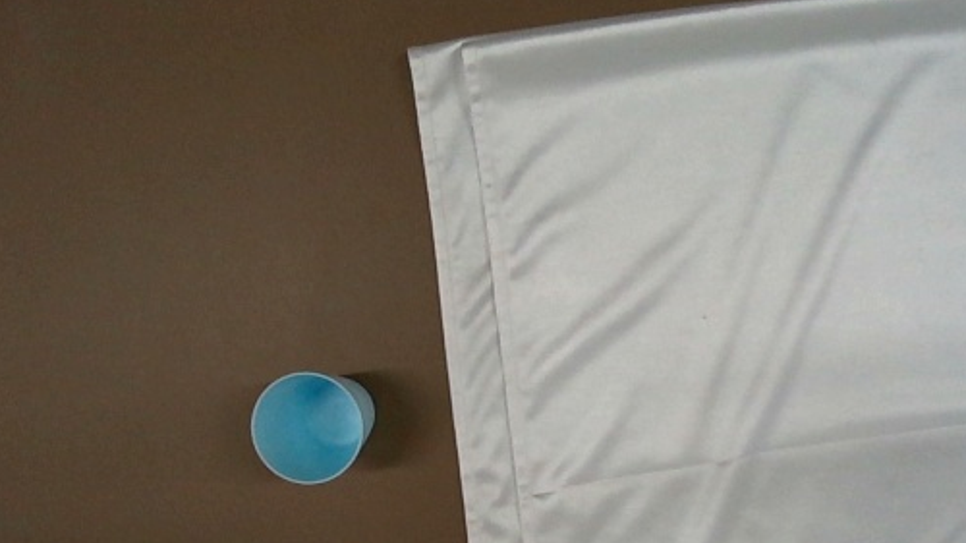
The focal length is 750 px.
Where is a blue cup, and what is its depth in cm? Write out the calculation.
Location: (310, 418)
Endpoints: (312, 373), (312, 484)
Size in the image = 484 − 373 = 111 px
Actual size ≈ 8.7 cm
Distance from the camera = focal length × actual size / size in the image = 750 × 8.7 / 111 = 58.8 cm
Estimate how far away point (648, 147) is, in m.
0.57
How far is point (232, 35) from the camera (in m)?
0.56
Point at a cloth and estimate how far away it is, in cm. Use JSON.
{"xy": [800, 273], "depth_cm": 57.9}
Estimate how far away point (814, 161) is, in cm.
57.1
